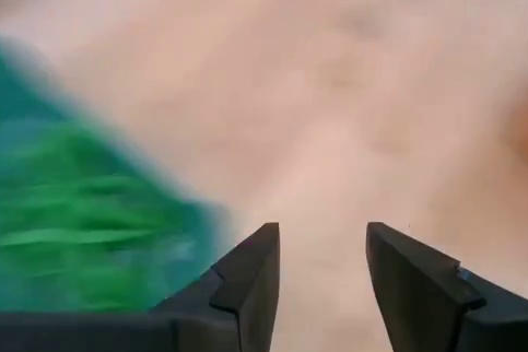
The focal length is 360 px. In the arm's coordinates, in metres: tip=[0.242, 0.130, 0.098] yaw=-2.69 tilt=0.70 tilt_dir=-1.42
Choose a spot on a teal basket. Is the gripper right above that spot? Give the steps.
Teal basket: at (23, 262)
Where the gripper would land: (265, 268)
Gap right in the picture ≈ -0.122 m
Gap up in the picture ≈ 0.000 m
Picture right, in the arm's axes = (cos(yaw), sin(yaw)) = (cos(-2.69), sin(-2.69)) = (-0.900, -0.436)
Picture up, in the arm's axes = (-sin(yaw), cos(yaw)) = (0.436, -0.900)
Move = gap right × picture right + gap up × picture up = -0.122 × (-0.900, -0.436) + 0.000 × (0.436, -0.900) = (0.110, 0.053) m
Target = tip + move = (0.242, 0.130) + (0.110, 0.053) = (0.352, 0.183) m
Length of the move = √(0.110² + 0.053²) = 0.122 m
Lined up (within 0.02 m)? 0.122 ≥ 0.02, so no
